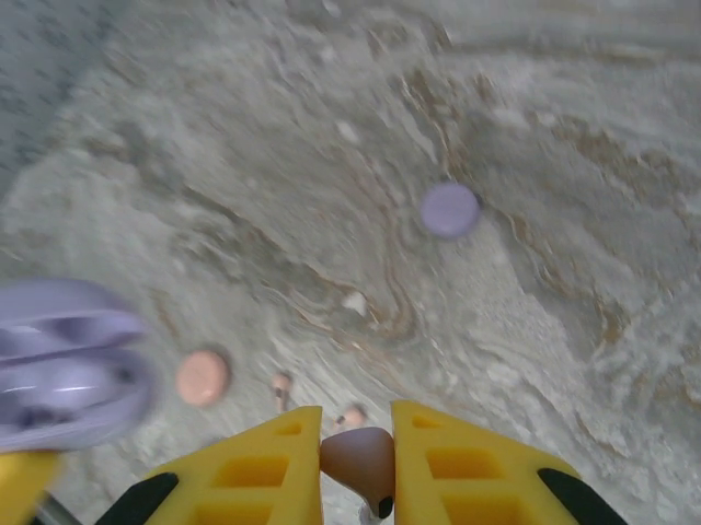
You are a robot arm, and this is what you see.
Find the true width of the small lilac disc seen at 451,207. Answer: Around 47 millimeters, I'd say.
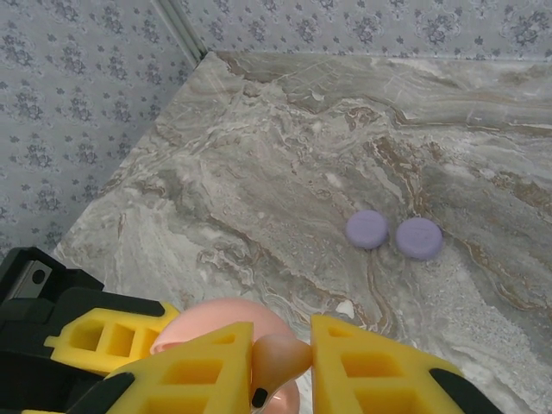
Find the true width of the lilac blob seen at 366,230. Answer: Around 48 millimeters, I'd say.
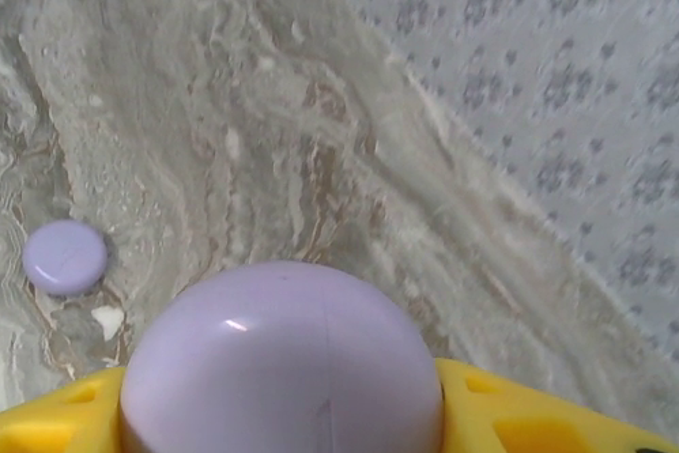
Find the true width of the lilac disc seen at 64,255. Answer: Around 48 millimeters, I'd say.
